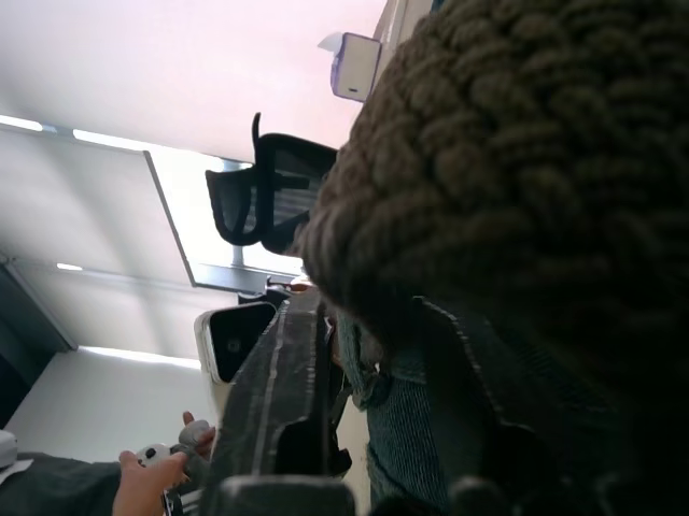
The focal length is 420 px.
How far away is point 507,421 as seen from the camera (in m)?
0.06

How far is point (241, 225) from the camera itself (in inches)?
46.73

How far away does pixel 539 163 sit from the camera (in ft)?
0.20

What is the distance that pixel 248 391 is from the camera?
0.06 metres

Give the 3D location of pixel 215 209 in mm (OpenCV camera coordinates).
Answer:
(-349, -128, 1126)

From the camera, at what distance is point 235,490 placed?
5.0 centimetres

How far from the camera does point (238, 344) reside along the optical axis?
22.3cm

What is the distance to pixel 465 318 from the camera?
79 mm

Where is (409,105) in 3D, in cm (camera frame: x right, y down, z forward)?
(1.0, -2.5, 6.8)

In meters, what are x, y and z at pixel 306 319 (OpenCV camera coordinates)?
(-0.007, 0.012, 0.079)

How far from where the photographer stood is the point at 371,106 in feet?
0.25

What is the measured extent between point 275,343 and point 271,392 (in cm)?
1.1

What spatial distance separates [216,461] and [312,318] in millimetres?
30

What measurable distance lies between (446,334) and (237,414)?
0.04 meters

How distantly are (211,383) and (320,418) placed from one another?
17.3 cm

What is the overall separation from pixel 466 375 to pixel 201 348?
0.18 metres

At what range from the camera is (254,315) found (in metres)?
0.23
